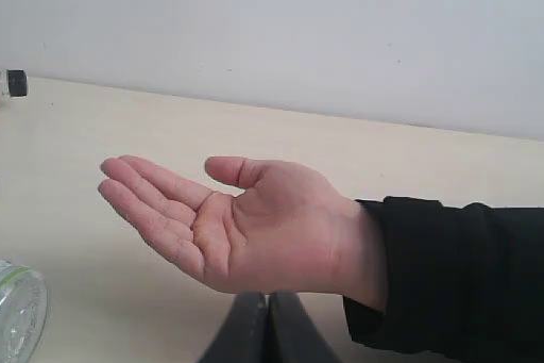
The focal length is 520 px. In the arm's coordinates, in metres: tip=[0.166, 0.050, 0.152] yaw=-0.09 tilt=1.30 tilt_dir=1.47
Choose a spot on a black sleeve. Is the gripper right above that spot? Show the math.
Black sleeve: at (497, 290)
Going straight down, the gripper lands: below the image
Offset right in the image ≈ 0.120 m
Offset up in the image ≈ 0.098 m
Image right, in the arm's axes = (cos(yaw), sin(yaw)) = (cos(-0.09), sin(-0.09)) = (0.996, -0.090)
Image up, in the arm's axes = (-sin(yaw), cos(yaw)) = (0.090, 0.996)
Move = offset right · image right + offset up · image up = 0.120 · (0.996, -0.090) + 0.098 · (0.090, 0.996) = (0.128, 0.087) m
New position = tip + move = (0.166, 0.050) + (0.128, 0.087) = (0.294, 0.137) m
Length of the move = √(0.128² + 0.087²) = 0.155 m
Lined up (within 0.02 m)? 0.155 ≥ 0.02, so no
